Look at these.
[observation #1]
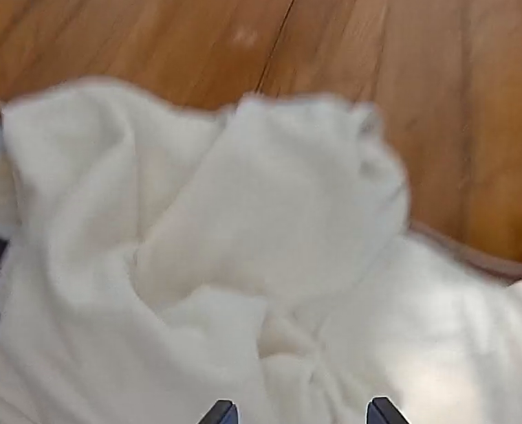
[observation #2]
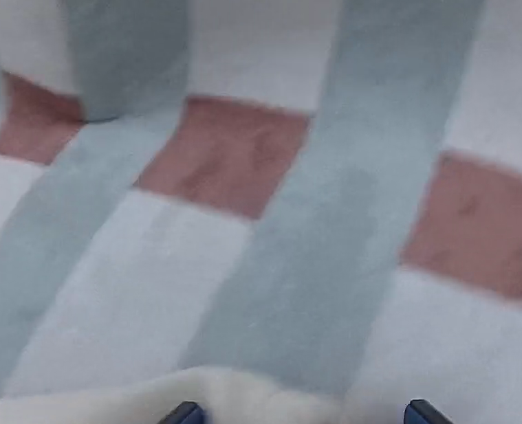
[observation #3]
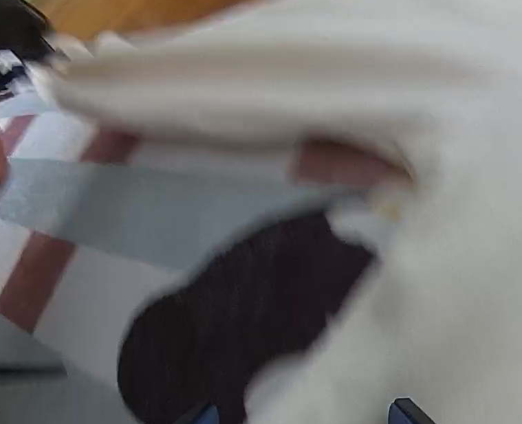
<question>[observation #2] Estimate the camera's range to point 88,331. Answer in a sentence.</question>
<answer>The distance from the camera to point 88,331 is 17.9 cm.</answer>
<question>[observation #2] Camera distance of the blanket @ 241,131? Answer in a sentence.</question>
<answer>The distance between the lens and the blanket @ 241,131 is 23.5 cm.</answer>
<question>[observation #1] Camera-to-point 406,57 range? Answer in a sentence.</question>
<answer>As far as I can tell, point 406,57 is 62.5 cm from the camera.</answer>
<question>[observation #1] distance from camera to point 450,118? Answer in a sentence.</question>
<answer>Point 450,118 appears at a camera distance of 58.7 cm.</answer>
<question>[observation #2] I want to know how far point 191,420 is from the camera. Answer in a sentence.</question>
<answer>As far as I can tell, point 191,420 is 12.4 cm from the camera.</answer>
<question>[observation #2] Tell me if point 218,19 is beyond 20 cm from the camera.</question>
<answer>yes</answer>
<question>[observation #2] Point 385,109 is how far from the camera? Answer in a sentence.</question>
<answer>The camera sees point 385,109 at a depth of 22.5 cm.</answer>
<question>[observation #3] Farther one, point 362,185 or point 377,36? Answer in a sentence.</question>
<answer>Between point 362,185 and point 377,36, the one lying at greater depth is point 377,36.</answer>
